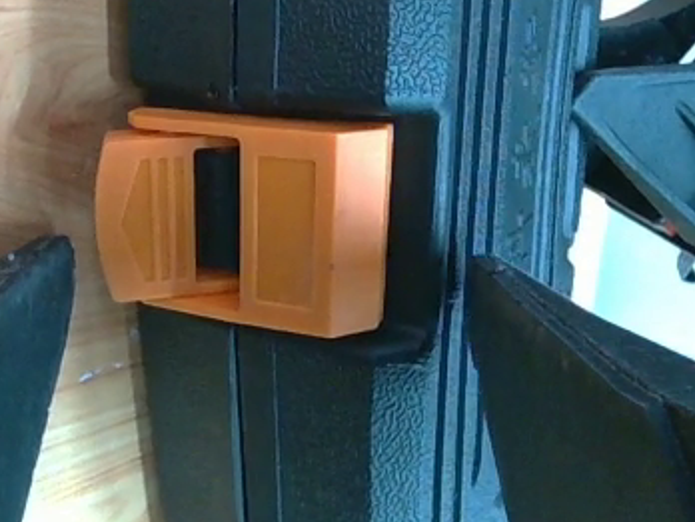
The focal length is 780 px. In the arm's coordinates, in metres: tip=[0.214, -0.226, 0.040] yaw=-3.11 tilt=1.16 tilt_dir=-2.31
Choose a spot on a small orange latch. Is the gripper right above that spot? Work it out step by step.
Small orange latch: at (316, 177)
Where the gripper would land: (264, 265)
Gap right in the image ≈ -0.009 m, ignoring height (the point only appears right of the landing spot because of the viewpoint)
Gap up in the image ≈ 0.020 m
Image right, in the arm's axes = (cos(yaw), sin(yaw)) = (cos(-3.11), sin(-3.11)) = (-1.000, -0.032)
Image up, in the arm's axes = (-sin(yaw), cos(yaw)) = (0.032, -1.000)
Move = gap right × image right + gap up × image up = -0.009 × (-1.000, -0.032) + 0.020 × (0.032, -1.000) = (0.010, -0.020) m
New position = tip + move = (0.214, -0.226) + (0.010, -0.020) = (0.224, -0.246) m
Length of the move = √(0.010² + (-0.020)²) = 0.022 m
Lined up (within 0.02 m)? 0.022 ≥ 0.02, so no
